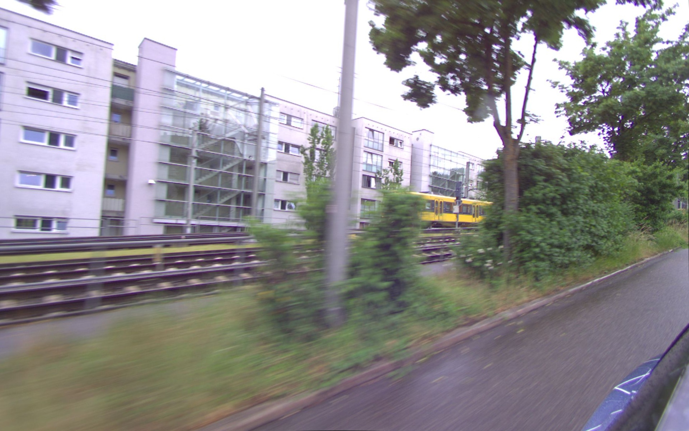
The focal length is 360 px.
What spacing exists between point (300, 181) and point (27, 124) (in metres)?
20.7

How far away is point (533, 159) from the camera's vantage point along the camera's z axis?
26.0 ft

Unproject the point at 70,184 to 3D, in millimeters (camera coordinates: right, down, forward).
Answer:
(-18100, -1741, 23928)

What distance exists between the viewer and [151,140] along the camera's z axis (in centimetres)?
2631

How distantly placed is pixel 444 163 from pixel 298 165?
29.9 metres

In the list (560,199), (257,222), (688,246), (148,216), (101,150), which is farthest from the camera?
(101,150)

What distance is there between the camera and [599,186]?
903cm

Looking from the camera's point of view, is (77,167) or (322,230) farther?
(77,167)

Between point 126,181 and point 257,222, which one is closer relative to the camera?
point 257,222

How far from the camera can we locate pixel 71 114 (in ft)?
78.1

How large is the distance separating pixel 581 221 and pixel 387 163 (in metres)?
36.4

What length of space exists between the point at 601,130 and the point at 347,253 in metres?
16.5

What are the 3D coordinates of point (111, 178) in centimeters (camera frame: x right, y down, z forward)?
(-1738, -241, 2712)

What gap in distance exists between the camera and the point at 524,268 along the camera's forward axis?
7031 millimetres

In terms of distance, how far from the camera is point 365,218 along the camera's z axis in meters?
5.30

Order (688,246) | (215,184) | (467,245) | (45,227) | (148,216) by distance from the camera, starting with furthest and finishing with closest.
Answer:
(215,184)
(45,227)
(148,216)
(688,246)
(467,245)

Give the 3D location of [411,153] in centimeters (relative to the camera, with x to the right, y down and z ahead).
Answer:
(941, -741, 4713)

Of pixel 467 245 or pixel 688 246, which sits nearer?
pixel 467 245

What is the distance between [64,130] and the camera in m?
23.5

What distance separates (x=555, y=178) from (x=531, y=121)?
1285mm

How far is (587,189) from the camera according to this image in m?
8.87

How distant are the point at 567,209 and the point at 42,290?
11163mm

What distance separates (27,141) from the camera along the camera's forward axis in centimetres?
2248
